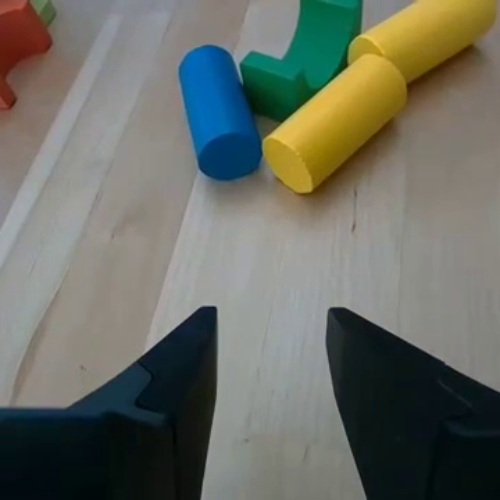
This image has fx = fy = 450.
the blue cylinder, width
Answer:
2.8 cm
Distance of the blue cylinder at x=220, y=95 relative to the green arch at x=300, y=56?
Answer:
4.6 cm
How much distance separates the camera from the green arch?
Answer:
21.0 cm
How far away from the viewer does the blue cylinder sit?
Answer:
19.7 cm
